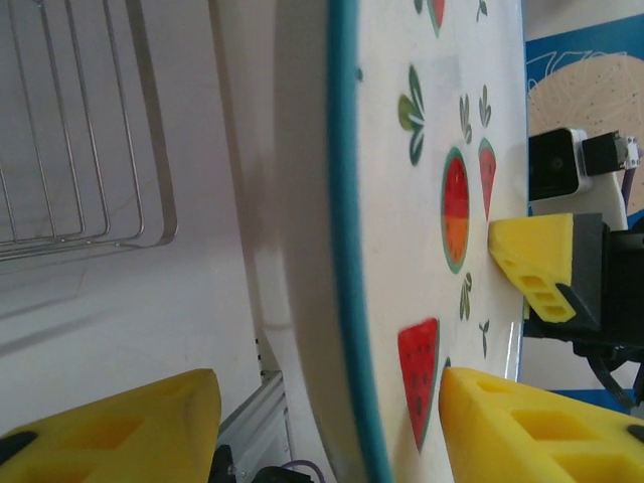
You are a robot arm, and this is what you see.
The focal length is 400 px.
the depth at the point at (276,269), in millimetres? 730 mm
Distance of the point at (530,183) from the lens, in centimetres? 24.9 cm
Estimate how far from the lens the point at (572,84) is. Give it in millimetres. 576 mm
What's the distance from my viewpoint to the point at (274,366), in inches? 29.6 in
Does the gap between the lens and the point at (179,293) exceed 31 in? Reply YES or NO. NO
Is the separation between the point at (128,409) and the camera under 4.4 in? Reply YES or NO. YES
